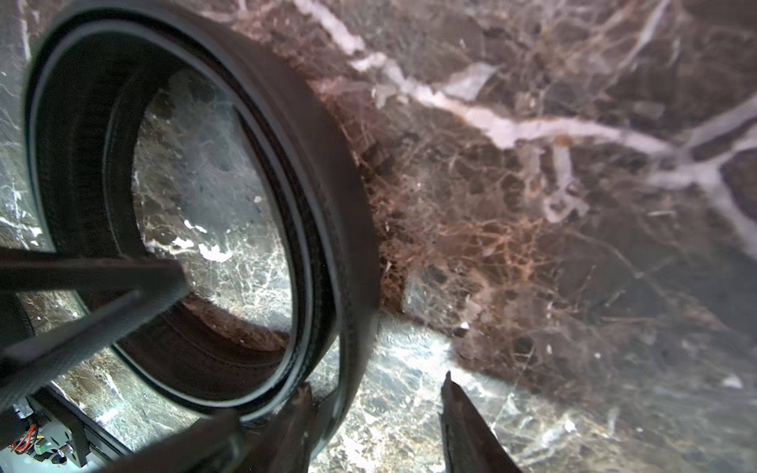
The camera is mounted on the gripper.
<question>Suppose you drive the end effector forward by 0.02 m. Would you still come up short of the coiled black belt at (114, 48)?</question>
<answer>yes</answer>
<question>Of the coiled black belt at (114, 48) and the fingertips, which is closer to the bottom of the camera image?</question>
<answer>The fingertips are nearer the bottom of the camera image than the coiled black belt at (114, 48).</answer>
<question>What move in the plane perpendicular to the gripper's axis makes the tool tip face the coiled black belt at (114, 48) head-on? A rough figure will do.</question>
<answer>0.09 m left and 0.10 m up, roughly.</answer>
